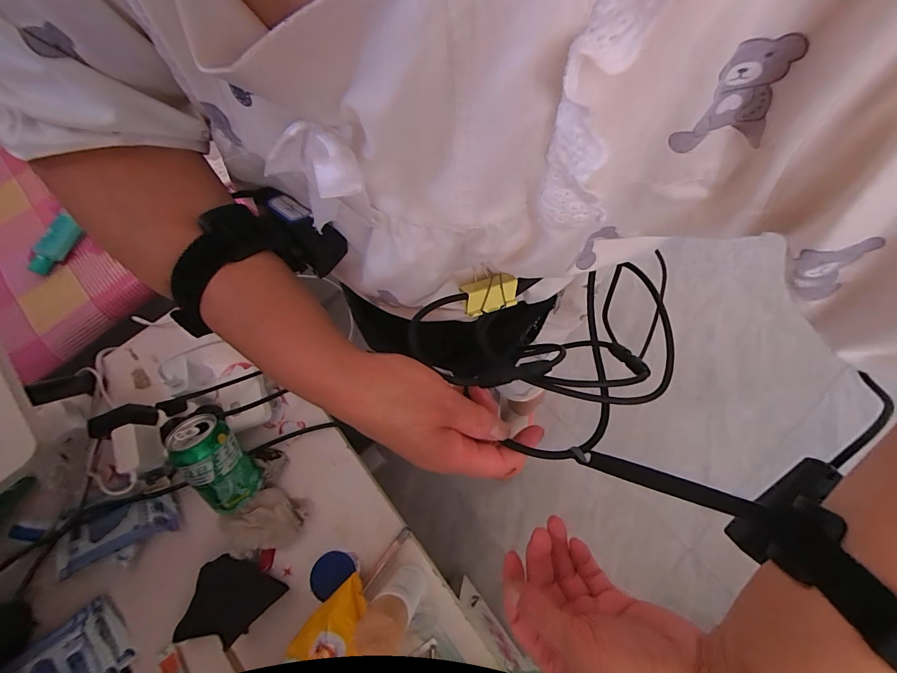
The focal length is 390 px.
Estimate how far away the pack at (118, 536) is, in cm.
48.7
